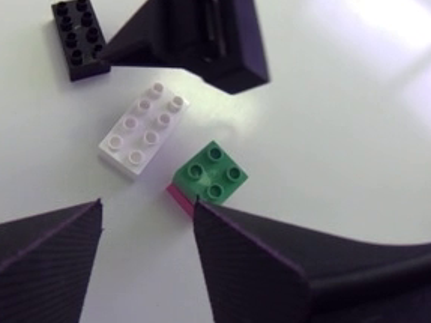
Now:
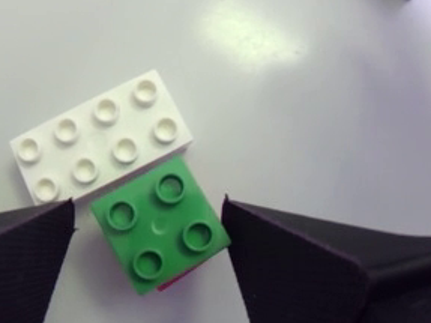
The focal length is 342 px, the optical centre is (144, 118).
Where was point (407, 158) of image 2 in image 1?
[335, 152]
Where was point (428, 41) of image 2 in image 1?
[348, 81]
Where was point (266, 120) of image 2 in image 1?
[247, 129]
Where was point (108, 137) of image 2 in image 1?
[167, 135]
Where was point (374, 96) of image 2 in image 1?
[310, 116]
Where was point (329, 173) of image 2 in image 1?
[286, 159]
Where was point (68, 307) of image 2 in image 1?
[139, 246]
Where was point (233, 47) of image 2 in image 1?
hidden
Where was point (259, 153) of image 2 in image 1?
[245, 148]
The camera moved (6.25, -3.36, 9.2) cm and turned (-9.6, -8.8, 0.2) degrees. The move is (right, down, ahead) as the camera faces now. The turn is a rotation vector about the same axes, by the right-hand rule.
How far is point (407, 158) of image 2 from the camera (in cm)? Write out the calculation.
Match in image 1: (335, 152)
Lens distortion: too large to triangulate
Estimated depth ≈ 13.7 cm
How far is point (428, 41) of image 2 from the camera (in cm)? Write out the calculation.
Match in image 1: (348, 81)
Lens distortion: too large to triangulate
Estimated depth ≈ 15.2 cm
